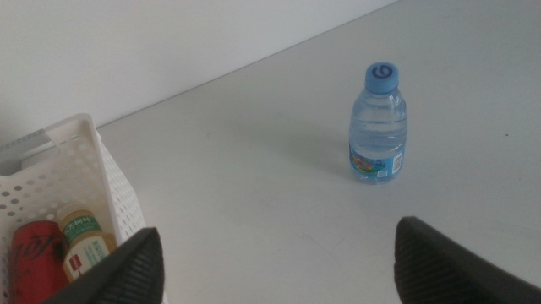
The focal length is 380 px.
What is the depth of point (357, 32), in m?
0.666
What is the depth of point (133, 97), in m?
0.638
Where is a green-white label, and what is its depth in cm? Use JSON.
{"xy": [83, 224], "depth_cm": 45.9}
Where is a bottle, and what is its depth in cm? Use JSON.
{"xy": [378, 125], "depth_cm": 39.6}
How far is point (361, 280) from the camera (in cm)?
41.2
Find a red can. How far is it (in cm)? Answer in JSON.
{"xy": [38, 278], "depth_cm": 39.9}
